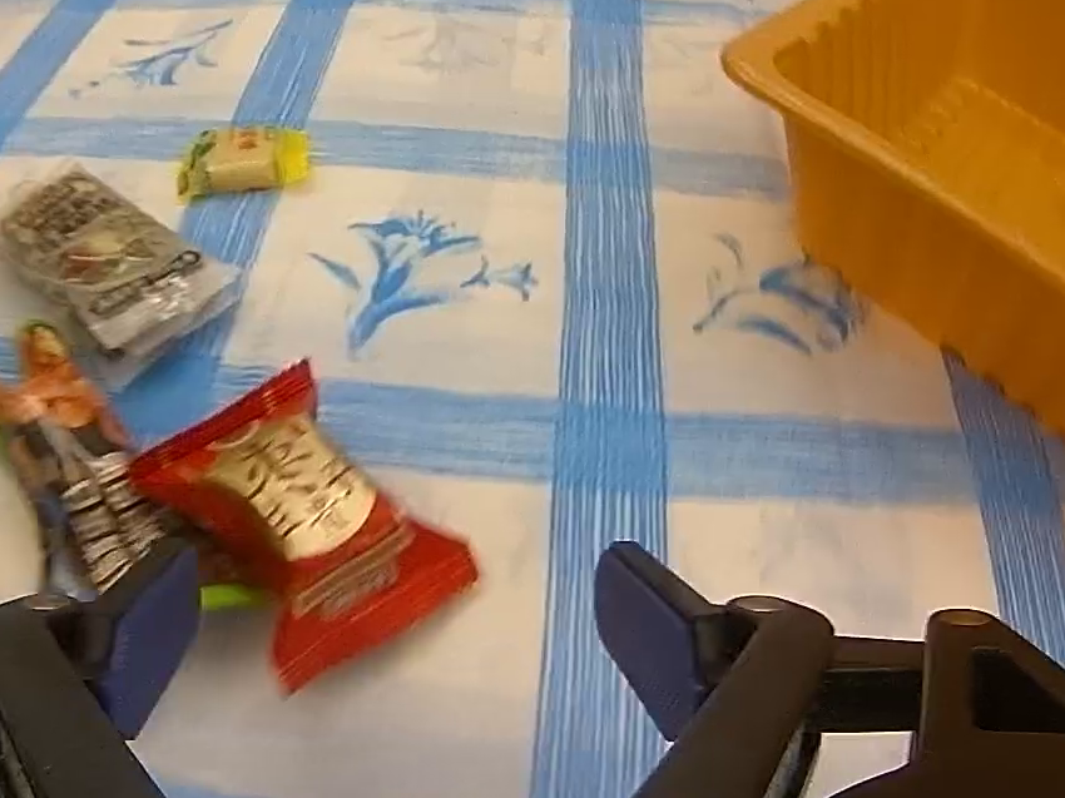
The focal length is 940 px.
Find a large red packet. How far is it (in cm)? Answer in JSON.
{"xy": [305, 521], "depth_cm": 18.7}
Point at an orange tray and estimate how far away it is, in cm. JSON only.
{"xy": [965, 80], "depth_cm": 33.3}
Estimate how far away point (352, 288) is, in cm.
27.0
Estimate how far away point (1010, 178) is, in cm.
29.5
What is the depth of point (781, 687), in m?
0.07
